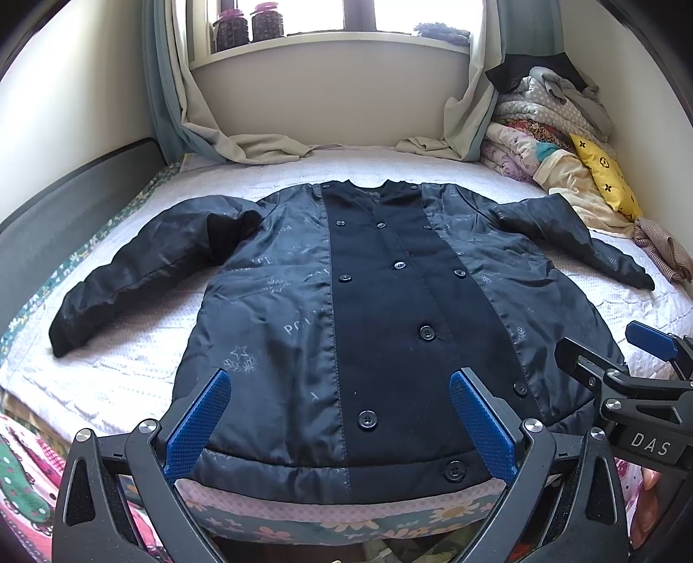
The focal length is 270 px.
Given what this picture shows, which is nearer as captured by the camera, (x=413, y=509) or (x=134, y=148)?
(x=413, y=509)

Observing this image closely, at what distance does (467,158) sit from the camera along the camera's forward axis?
840 mm

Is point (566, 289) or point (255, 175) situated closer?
point (566, 289)

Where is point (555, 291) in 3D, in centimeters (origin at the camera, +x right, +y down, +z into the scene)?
(27.1, -0.4, 25.1)

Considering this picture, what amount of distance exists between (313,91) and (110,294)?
1043 mm

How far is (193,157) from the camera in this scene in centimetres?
92.7

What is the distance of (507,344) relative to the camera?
0.216 m

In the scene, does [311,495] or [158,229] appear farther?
[158,229]

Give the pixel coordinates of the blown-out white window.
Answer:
(390, 15)

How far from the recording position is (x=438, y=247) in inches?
14.42

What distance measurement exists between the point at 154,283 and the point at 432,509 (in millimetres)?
376

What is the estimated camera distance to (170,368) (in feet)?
0.772

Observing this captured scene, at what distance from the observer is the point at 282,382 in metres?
0.201

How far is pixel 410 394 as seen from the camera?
0.637 ft

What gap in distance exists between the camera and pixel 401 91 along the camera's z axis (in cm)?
85.1

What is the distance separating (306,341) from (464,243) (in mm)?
279

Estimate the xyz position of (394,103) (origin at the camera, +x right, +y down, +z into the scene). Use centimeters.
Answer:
(23.9, -80.4, 89.3)

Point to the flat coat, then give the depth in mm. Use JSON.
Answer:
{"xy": [381, 328], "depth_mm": 244}

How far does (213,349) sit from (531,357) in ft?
0.961
